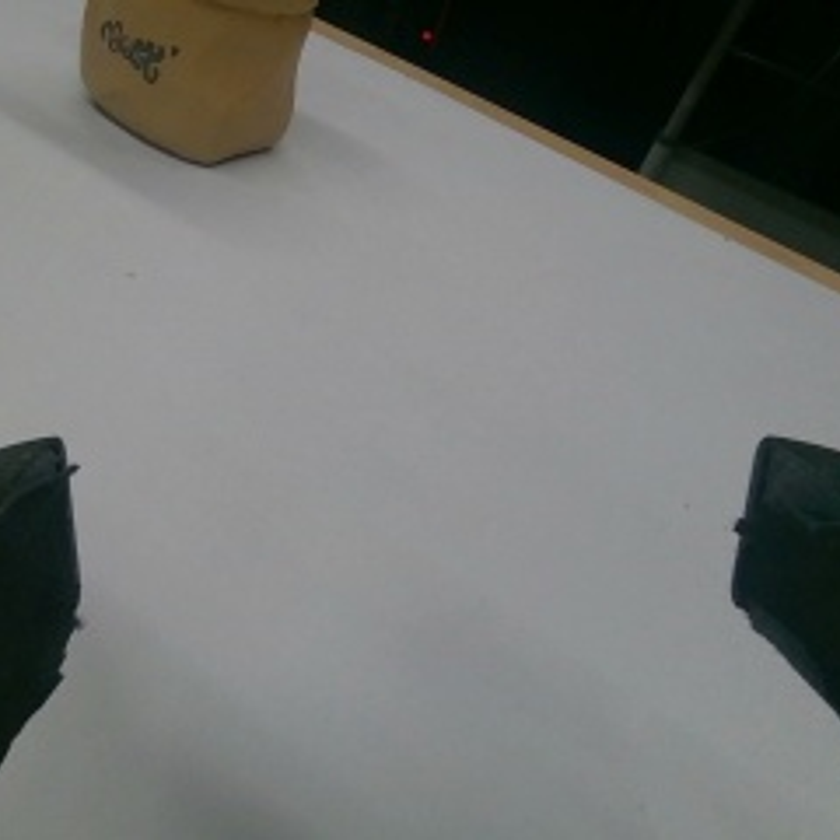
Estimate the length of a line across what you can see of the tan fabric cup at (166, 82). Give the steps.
True size ~ 8.1 cm
Edge pixels: (85, 82), (295, 82)
Size in the image = 295 - 85 = 210 px
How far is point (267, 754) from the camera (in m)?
0.134
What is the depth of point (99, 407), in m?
0.185
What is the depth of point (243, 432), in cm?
19.2
